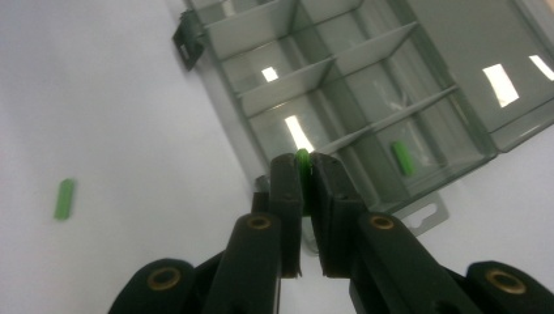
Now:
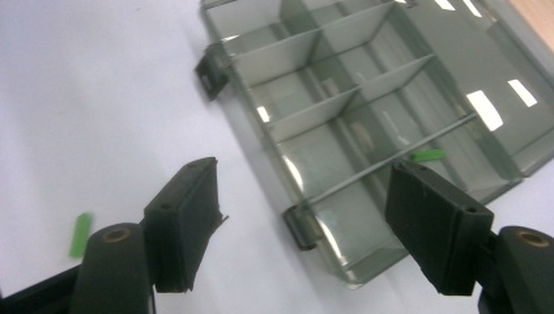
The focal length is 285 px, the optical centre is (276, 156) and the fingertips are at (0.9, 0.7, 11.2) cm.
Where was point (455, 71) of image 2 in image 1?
[438, 40]
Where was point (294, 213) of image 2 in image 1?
[261, 182]
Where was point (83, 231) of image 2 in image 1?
[66, 195]
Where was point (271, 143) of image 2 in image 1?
[243, 113]
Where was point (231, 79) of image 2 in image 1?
[206, 48]
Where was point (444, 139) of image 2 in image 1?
[427, 111]
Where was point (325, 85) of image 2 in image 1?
[307, 55]
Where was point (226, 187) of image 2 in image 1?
[202, 157]
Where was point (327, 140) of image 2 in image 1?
[306, 111]
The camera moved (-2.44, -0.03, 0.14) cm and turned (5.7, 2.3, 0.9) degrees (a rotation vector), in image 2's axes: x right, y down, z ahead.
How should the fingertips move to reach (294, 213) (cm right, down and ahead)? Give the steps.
Match in image 1: (261, 182)
Lens distortion: small
Corrected for the turn = (261, 182) rotated by (-5.7, -2.3, -0.9) degrees = (250, 211)
Shift in x = 250 - 294 = -44 px
Pixels from centre = 250 - 276 = -26 px
Depth = (focal length * move right - pixels from centre * move ahead) / shift = (285 * (-2.44) - (-26) * 0.14) / (-44) = (-695.4 - (-3.64)) / (-44) = -691.76 / (-44) = 15.7 cm
Right of the camera = (x - centre x) * depth / focal length = (294 - 276) * 15.7 / 285 = 1.0 cm
Down from the camera = (y - centre y) * depth / focal length = (213 - 156) * 15.7 / 285 = 3.1 cm
From the fingertips = (right, down, depth) - fingertips = (1.0, 3.1, 15.7) - (0.9, 0.7, 11.2) = (0.1, 2.4, 4.5) cm
Between the fingers? no
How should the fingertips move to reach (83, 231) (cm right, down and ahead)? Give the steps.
Match in image 1: (66, 195)
Lens distortion: small
Corrected for the turn = (66, 195) rotated by (-5.7, -2.3, -0.9) degrees = (44, 230)
Shift in x = 44 - 83 = -39 px
Pixels from centre = 44 - 276 = -232 px
Depth = (focal length * move right - pixels from centre * move ahead) / shift = (285 * (-2.44) - (-232) * 0.14) / (-39) = (-695.4 - (-32.48)) / (-39) = -662.92 / (-39) = 17.0 cm
Right of the camera ≈ -11.7 cm
Down from the camera ≈ 4.5 cm
From the fingertips = (right, down, depth) - fingertips = (-11.7, 4.5, 17.0) - (0.9, 0.7, 11.2) = (-12.6, 3.8, 5.8) cm
Between the fingers? no
